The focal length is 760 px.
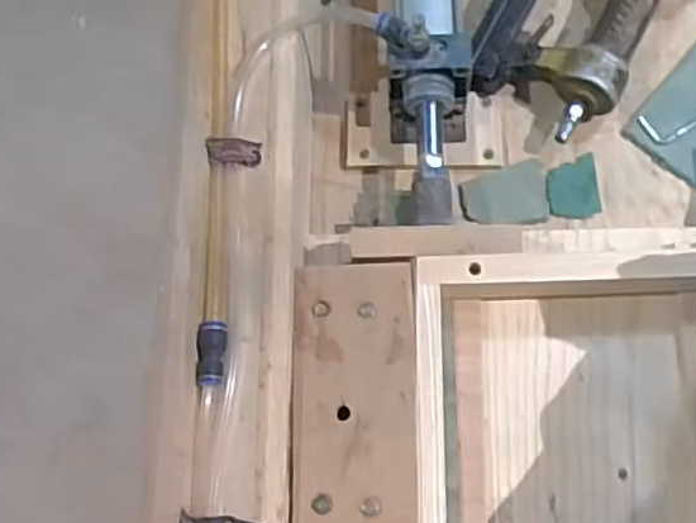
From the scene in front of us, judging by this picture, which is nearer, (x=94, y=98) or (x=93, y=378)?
(x=93, y=378)

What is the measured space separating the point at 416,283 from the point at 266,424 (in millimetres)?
133

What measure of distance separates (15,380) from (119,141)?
144 mm

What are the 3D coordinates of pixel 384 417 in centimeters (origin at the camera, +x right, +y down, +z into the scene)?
(2.3, 9.9, 47.9)

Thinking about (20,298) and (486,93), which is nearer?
(20,298)

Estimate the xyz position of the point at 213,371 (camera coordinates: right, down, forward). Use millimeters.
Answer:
(-82, 68, 470)

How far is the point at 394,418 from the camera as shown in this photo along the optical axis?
47.8 cm

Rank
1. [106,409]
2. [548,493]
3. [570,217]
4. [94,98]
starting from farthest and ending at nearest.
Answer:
[570,217]
[548,493]
[94,98]
[106,409]

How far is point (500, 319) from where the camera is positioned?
0.54 m

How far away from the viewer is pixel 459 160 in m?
0.59

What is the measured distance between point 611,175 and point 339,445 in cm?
30.3

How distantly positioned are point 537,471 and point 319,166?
283mm

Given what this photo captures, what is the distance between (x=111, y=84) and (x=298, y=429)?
0.24 m

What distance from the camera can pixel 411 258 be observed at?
50.9cm

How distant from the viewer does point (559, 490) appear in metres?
0.51

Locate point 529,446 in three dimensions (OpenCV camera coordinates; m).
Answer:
(0.127, 0.129, 0.518)

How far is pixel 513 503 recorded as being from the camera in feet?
1.66

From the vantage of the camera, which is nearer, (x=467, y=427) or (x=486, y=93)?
(x=467, y=427)

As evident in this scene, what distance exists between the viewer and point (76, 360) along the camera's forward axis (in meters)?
0.41

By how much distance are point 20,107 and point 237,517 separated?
0.27 metres

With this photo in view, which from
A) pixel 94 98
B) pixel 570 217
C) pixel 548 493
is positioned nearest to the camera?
pixel 94 98

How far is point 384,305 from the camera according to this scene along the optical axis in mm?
500

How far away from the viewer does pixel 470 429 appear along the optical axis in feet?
1.70
